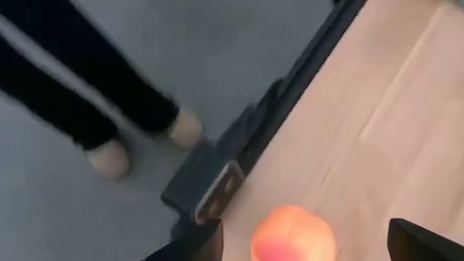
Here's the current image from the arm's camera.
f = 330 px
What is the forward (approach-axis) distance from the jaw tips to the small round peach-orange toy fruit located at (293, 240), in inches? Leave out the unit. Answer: 2.8
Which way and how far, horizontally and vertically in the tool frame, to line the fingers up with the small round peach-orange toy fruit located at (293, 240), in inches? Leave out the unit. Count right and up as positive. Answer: (-0.1, -1.8)
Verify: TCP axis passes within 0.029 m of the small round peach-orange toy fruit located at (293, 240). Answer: No
